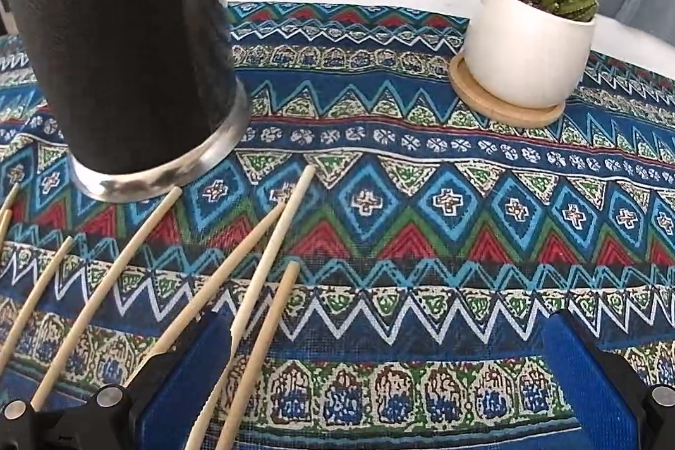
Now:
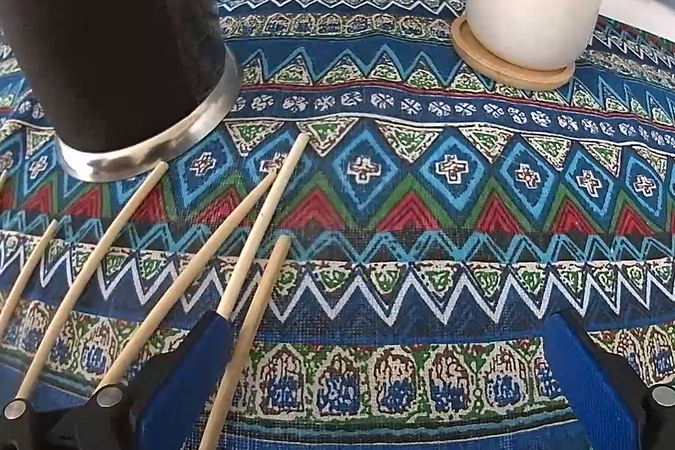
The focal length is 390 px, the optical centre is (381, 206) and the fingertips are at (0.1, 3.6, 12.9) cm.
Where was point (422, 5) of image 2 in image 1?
[422, 41]
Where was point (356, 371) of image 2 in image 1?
[359, 385]
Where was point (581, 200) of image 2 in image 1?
[566, 232]
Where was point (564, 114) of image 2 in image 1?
[553, 150]
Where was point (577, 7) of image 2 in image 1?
[569, 50]
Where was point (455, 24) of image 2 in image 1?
[453, 62]
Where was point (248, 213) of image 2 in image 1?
[260, 239]
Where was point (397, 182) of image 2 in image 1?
[397, 214]
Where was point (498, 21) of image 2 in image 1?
[493, 63]
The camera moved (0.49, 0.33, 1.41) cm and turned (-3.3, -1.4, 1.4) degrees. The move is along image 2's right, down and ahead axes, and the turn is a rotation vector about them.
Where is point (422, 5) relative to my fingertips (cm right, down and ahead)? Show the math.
Same point in image 1: (422, 41)
Lens distortion: too large to triangulate
Depth ~ 25.0 cm
Right of the camera ~ 2.9 cm
Down from the camera ~ -14.3 cm
From the fingertips = (right, down, depth) - fingertips = (2.9, -14.3, 25.0) - (0.1, 3.6, 12.9) = (2.8, -17.9, 12.1) cm
Between the fingers? no
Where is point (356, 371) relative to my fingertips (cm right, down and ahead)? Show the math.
Same point in image 1: (359, 385)
Lens distortion: large, but it has little effect on this depth
With the camera's turn undone = (359, 385) rotated by (3.3, 1.4, -1.4) degrees = (373, 359)
Shift in x = 373 - 356 = 17 px
Pixels from centre = 373 - 381 = -8 px
Depth = (focal length * move right - pixels from centre * move ahead) / shift = (390 * 0.49 - (-8) * 1.41) / 17 = (191.1 - (-11.28)) / 17 = 202.38 / 17 = 11.9 cm
Right of the camera ~ -0.8 cm
Down from the camera ~ 5.4 cm
From the fingertips = (right, down, depth) - fingertips = (-0.8, 5.4, 11.9) - (0.1, 3.6, 12.9) = (-0.9, 1.8, -1.0) cm
Between the fingers? maybe
